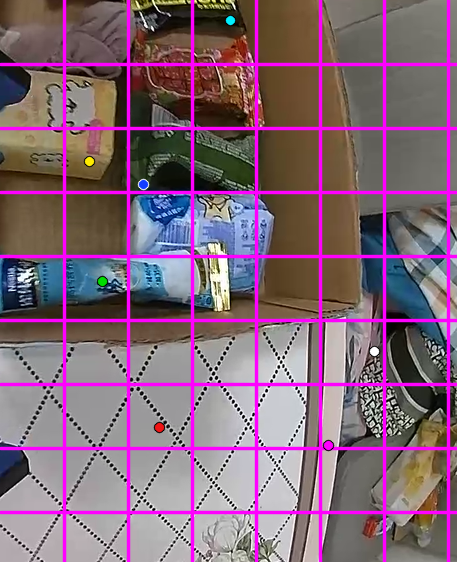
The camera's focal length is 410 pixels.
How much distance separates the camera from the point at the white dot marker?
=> 901 millimetres
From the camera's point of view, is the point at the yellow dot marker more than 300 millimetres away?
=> no
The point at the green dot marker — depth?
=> 216 millimetres
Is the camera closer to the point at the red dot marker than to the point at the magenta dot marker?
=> yes
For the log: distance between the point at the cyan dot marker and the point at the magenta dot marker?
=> 406 millimetres
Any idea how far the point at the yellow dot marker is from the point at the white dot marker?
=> 825 millimetres
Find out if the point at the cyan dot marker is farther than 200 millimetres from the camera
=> yes
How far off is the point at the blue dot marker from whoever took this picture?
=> 253 millimetres
